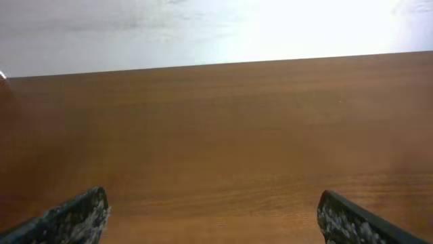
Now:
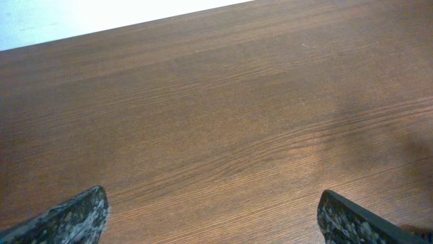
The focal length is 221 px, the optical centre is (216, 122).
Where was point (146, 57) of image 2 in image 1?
[206, 93]
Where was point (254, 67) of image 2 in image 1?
[305, 114]
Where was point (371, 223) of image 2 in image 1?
on the gripper
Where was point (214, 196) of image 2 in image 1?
[252, 228]
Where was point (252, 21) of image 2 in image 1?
[305, 75]
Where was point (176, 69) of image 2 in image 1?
[232, 106]
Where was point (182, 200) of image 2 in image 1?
[221, 224]
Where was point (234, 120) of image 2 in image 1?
[280, 159]
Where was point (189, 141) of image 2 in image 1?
[235, 170]
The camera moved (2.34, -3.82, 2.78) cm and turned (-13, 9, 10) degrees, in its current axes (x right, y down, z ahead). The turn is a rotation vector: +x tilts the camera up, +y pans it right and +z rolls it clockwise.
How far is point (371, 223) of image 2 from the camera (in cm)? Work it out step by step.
In image 1: it moves with the camera, so can't triangulate
Depth by eye ≈ 6.7 cm
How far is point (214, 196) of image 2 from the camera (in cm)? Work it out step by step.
In image 1: (252, 228)
Lens distortion: small
Without the rotation = (252, 228) rotated by (13, -9, -10) degrees = (228, 166)
Shift in y = 166 - 196 = -30 px
Pixels from centre = 166 - 122 = 44 px
Depth = (focal length · move down - pixels from centre · move ahead) / shift = (221 · (-3.82) - 44 · 2.78) / (-30) = (-844.22 - 122.32) / (-30) = -966.54 / (-30) = 32.2 cm
